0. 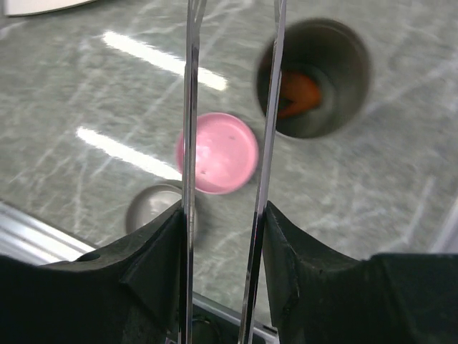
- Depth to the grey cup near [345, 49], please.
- 255 millimeters or so.
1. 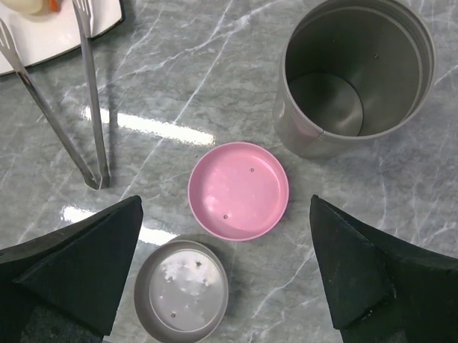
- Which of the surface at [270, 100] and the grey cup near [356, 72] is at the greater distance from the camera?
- Farther: the surface at [270, 100]
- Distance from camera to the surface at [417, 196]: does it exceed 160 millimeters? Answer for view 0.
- Yes
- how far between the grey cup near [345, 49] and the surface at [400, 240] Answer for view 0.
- Looks like 290 millimeters.
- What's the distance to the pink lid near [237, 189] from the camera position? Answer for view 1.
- That's 352 millimeters.
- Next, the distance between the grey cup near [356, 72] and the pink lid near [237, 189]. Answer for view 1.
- The distance is about 184 millimeters.
